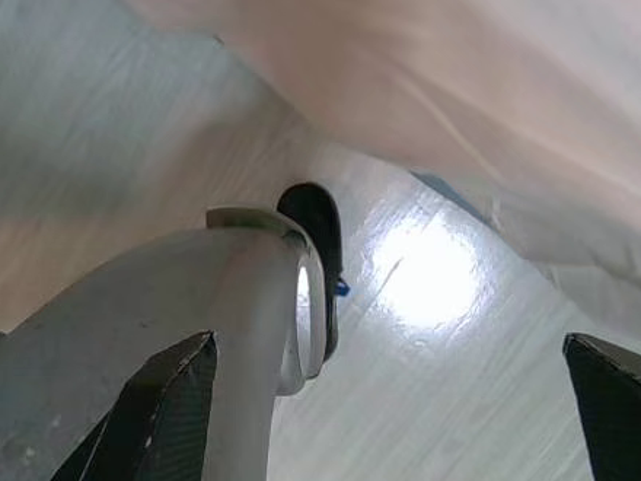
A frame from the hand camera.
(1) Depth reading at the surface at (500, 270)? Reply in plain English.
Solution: From where the picture was taken, the surface at (500, 270) is about 25in away.
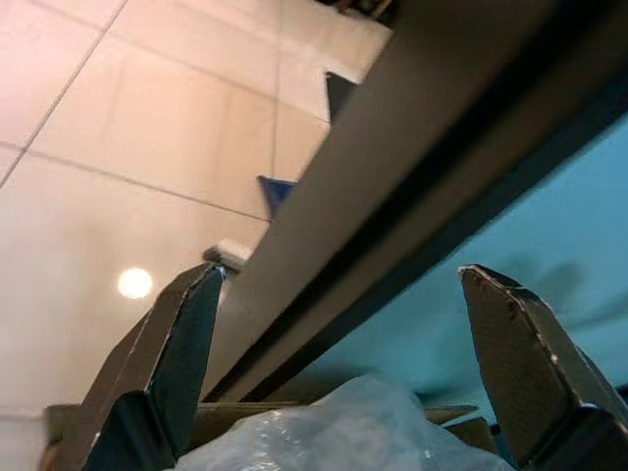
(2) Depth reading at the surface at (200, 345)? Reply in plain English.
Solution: From where the picture was taken, the surface at (200, 345) is about 4in away.
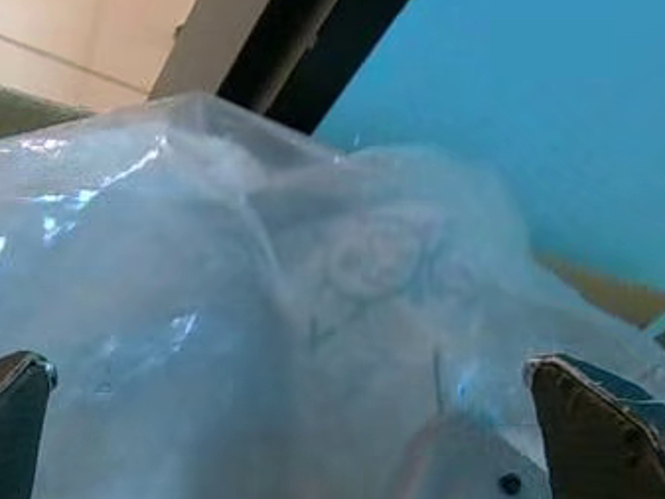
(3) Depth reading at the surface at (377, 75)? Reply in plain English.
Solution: From where the picture was taken, the surface at (377, 75) is about 13in away.
